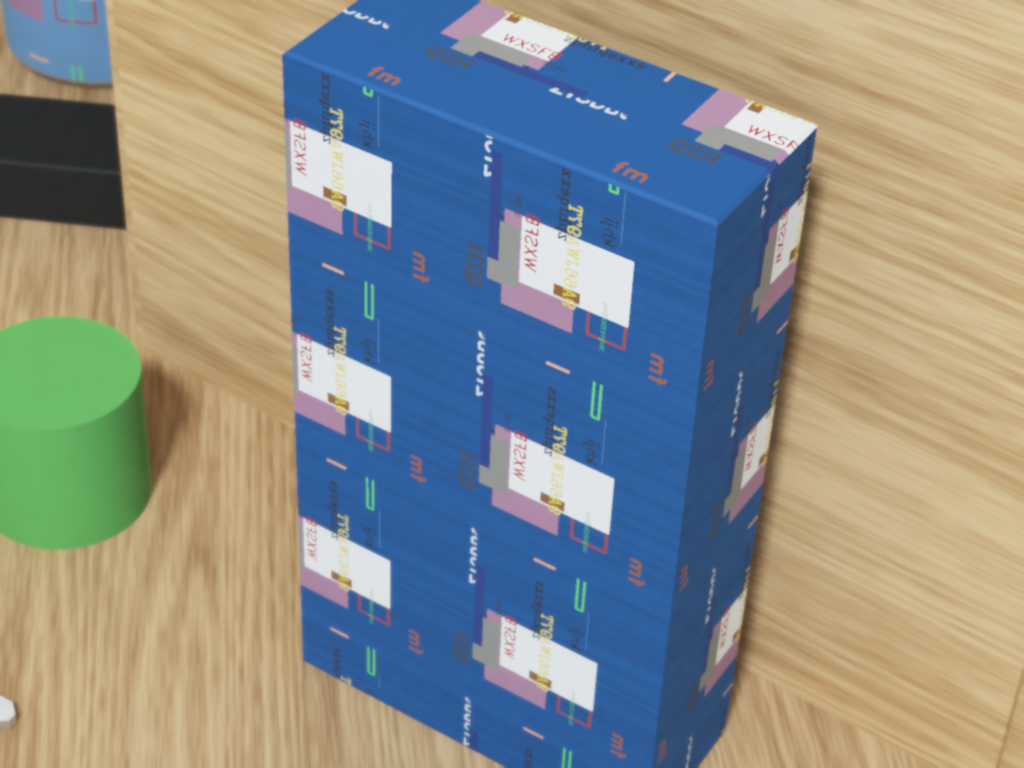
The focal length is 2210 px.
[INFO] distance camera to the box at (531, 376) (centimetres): 43.0
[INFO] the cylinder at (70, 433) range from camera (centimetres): 53.2
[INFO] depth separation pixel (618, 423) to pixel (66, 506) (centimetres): 12.3
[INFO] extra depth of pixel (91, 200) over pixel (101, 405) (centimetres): 11.4
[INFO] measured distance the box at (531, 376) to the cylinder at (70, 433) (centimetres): 15.1
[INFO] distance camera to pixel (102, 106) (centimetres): 66.9
